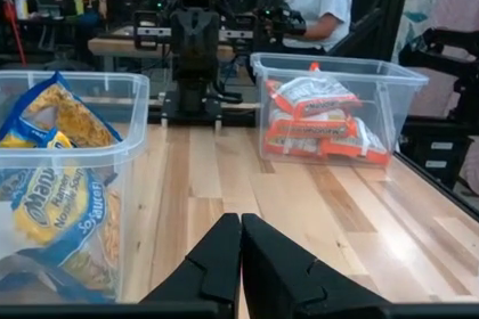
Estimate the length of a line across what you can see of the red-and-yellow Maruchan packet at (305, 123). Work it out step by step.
Physical size ≈ 13.8 cm
Edge pixels: (269, 123), (355, 124)
Apparent size = √((355 − 269)² + (124 − 123)²) = 86 px
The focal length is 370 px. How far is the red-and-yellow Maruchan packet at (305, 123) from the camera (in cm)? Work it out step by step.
Depth = focal length × physical size / apparent size = 370 × 13.8 / 86 = 59.4 cm
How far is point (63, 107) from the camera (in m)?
0.410
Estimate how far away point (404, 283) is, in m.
0.368
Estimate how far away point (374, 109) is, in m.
0.584
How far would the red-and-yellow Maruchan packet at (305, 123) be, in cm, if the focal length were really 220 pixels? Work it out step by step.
Depth = focal length × physical size / apparent size = 220 × 13.8 / 86 = 35.3 cm
